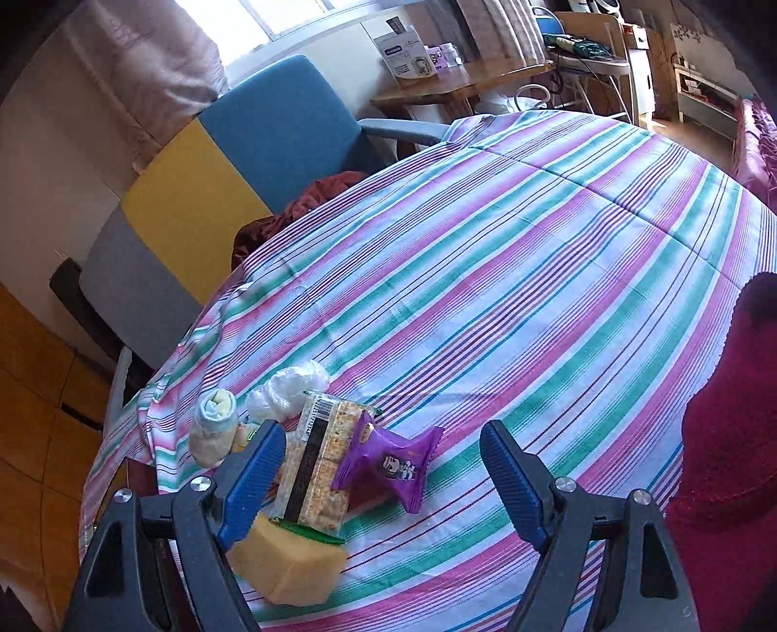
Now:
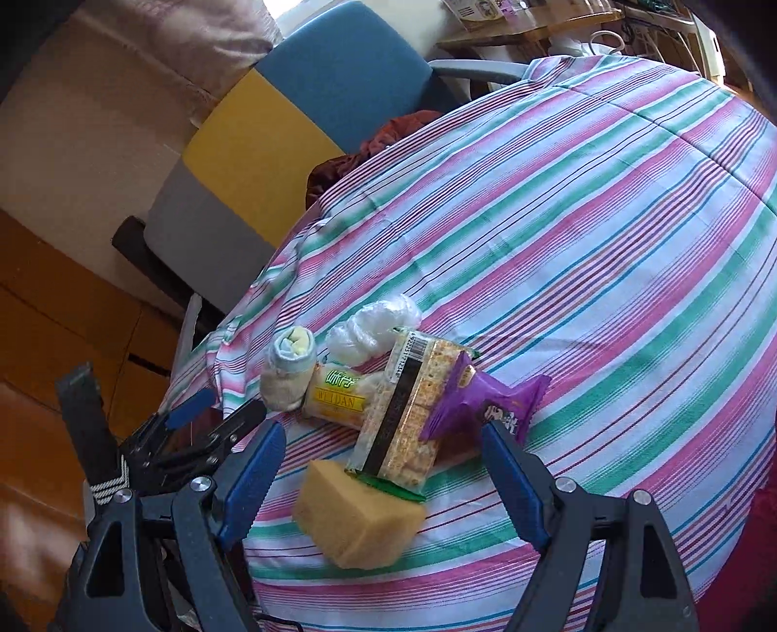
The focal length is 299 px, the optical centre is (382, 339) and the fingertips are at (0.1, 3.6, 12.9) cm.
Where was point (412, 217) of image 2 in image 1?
[325, 284]
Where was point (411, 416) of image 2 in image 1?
[322, 469]
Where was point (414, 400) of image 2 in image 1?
[323, 455]
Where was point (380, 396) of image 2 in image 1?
[293, 452]
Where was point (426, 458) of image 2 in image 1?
[339, 505]
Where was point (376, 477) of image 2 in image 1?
[296, 524]
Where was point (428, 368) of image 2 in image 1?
[334, 426]
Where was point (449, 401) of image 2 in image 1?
[353, 454]
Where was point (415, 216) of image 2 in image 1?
[328, 283]
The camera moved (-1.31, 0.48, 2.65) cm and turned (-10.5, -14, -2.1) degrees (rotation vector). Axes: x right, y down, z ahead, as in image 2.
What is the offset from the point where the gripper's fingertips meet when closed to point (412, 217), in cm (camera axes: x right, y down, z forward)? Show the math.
In image 1: (325, 284)
Lens distortion: too large to triangulate
Depth by eye ≈ 30.7 cm
Right of the camera ≈ 3.3 cm
Down from the camera ≈ -13.4 cm
From the fingertips = (right, down, depth) − fingertips = (3.3, -13.4, 30.7) − (0.1, 3.6, 12.9) = (3.2, -17.0, 17.8) cm
If I closed now, would that point be between the fingertips? no
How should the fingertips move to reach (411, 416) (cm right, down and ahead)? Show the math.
In image 1: (322, 469)
Lens distortion: too large to triangulate
Depth by eye ≈ 17.9 cm
Right of the camera = (x − centre x) × depth / focal length = (411 − 382) × 17.9 / 299 = 1.7 cm
Down from the camera = (y − centre y) × depth / focal length = (416 − 339) × 17.9 / 299 = 4.6 cm
From the fingertips = (right, down, depth) − fingertips = (1.7, 4.6, 17.9) − (0.1, 3.6, 12.9) = (1.6, 1.0, 5.0) cm
If I closed now, would that point be between the fingertips? no
